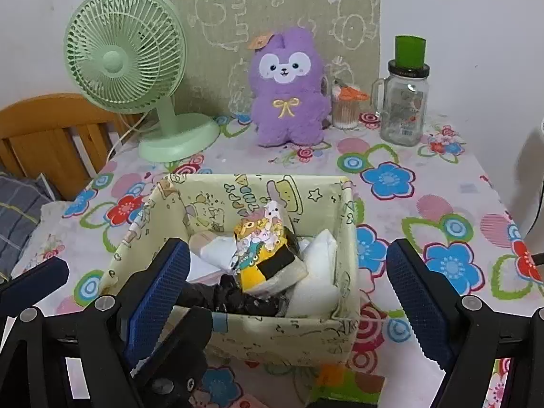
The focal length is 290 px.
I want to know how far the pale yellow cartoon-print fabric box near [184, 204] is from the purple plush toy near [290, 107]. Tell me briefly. Roughly 0.254 metres.
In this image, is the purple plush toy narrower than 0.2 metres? yes
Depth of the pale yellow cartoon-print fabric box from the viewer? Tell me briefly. Close to 0.314 metres.
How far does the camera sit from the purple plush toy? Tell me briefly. Around 0.488 metres.
